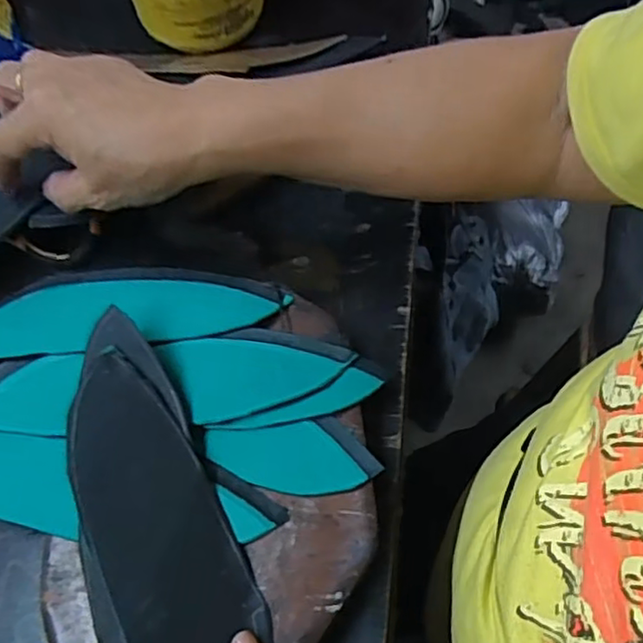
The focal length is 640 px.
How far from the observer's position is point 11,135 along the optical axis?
1.264 feet

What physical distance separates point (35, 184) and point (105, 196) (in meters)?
0.079

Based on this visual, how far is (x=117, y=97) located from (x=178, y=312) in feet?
0.378

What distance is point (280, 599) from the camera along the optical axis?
1.040ft

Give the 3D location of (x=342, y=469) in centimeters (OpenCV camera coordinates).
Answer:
(1.3, 8.3, 34.6)

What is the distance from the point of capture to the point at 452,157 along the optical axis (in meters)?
0.364

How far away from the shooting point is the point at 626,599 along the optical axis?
0.219 metres

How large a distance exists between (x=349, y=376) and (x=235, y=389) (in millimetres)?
65

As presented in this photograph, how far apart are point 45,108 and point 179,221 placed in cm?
10.3

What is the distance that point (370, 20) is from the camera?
0.565m

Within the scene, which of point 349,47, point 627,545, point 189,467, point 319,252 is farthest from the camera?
point 349,47

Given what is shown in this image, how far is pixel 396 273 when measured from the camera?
42.8cm

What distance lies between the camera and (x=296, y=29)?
55.0 centimetres

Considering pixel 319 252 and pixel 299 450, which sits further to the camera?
pixel 319 252

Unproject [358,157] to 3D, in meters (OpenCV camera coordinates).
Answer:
(0.024, -0.086, 0.372)

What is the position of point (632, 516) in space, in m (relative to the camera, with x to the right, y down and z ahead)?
(0.119, 0.074, 0.223)

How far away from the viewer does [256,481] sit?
1.147 ft

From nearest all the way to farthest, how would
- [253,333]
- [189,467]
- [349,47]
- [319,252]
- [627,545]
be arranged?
[627,545], [189,467], [253,333], [319,252], [349,47]

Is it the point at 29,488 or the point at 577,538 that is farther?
the point at 29,488

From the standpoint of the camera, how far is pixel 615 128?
0.300m

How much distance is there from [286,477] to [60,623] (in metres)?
0.134

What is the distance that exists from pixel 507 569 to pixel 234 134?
0.266 meters

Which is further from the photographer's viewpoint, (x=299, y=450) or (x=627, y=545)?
(x=299, y=450)
